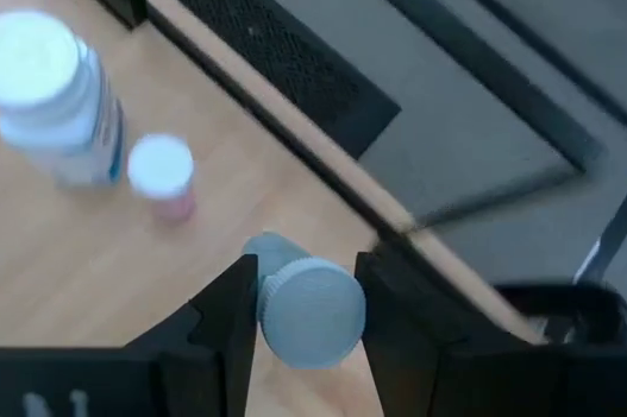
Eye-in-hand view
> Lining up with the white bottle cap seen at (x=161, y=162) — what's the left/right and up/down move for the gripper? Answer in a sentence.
The in-plane displacement between the gripper axis and the white bottle cap seen at (x=161, y=162) amounts to 5.5 centimetres to the left and 1.6 centimetres up.
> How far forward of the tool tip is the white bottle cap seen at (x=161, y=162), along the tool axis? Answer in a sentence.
Along the tool axis, the white bottle cap seen at (x=161, y=162) sits beyond the tool tip by 6.0 centimetres.
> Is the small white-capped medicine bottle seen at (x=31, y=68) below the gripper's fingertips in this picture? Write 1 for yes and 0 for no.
0.
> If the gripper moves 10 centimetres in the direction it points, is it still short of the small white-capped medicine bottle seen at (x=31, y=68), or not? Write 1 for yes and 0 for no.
0
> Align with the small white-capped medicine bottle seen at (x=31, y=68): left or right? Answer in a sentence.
Relative to the gripper, the small white-capped medicine bottle seen at (x=31, y=68) is on the left.
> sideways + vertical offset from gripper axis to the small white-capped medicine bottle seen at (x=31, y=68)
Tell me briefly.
Shift 9.6 centimetres to the left and 5.3 centimetres up.
